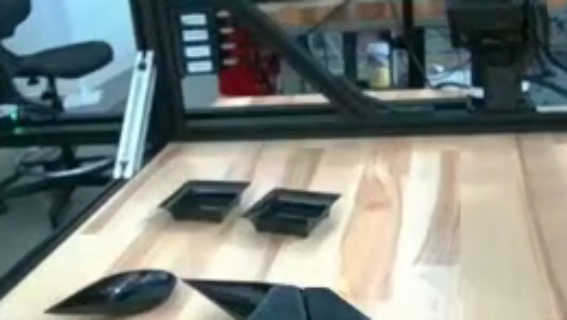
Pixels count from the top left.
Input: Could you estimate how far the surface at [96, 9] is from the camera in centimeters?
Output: approximately 372.4 cm
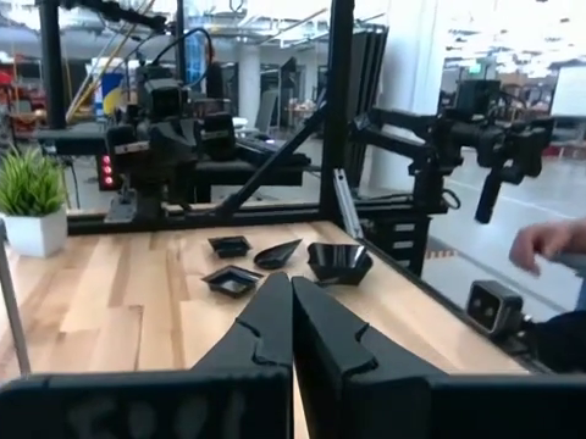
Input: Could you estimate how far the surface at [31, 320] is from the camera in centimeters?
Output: approximately 42.9 cm
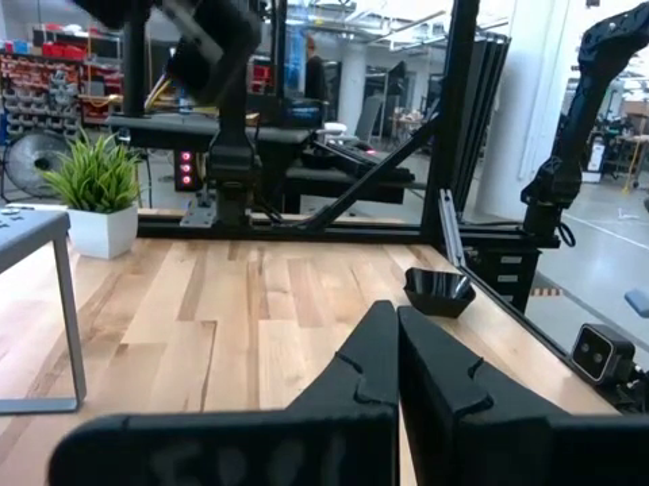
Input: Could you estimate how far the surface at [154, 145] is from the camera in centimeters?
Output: approximately 109.4 cm
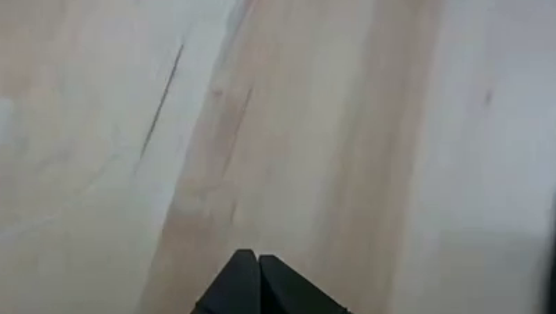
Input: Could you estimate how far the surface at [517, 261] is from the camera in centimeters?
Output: approximately 17.0 cm
